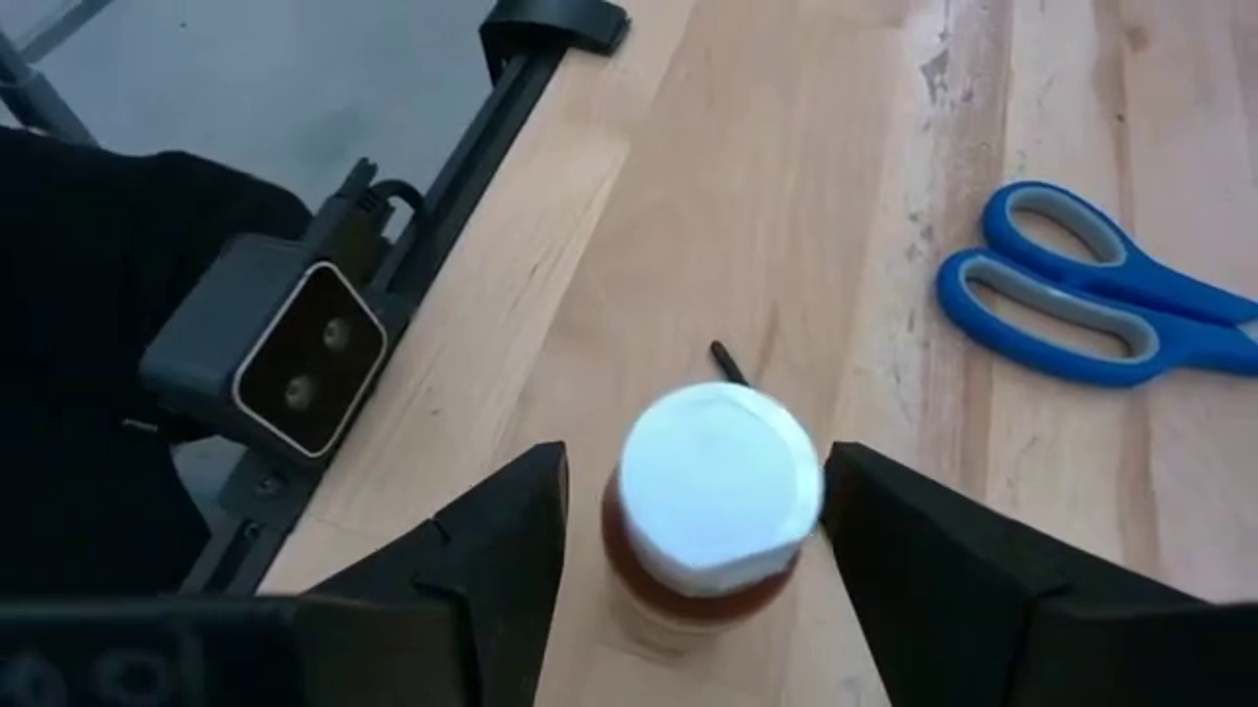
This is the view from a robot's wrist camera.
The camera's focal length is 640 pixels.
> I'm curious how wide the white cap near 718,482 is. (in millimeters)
About 26 mm, judging by the image.
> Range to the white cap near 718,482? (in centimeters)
About 8.1 cm.
